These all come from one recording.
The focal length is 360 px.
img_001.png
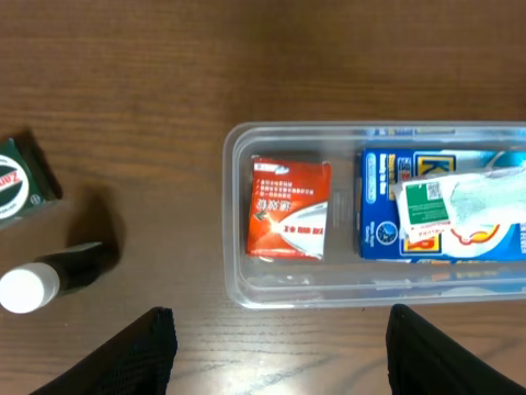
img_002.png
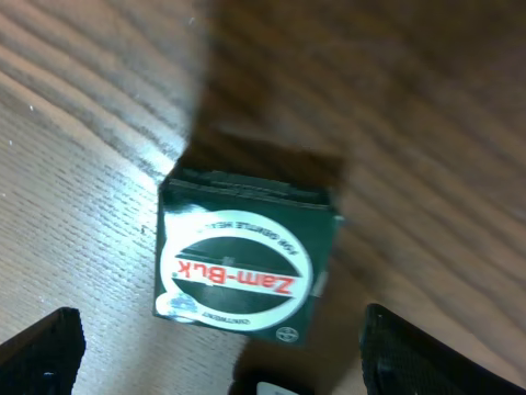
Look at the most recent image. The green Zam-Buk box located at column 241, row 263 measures 6.1 centimetres across.
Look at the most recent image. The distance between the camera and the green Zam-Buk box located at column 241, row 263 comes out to 12.9 centimetres.
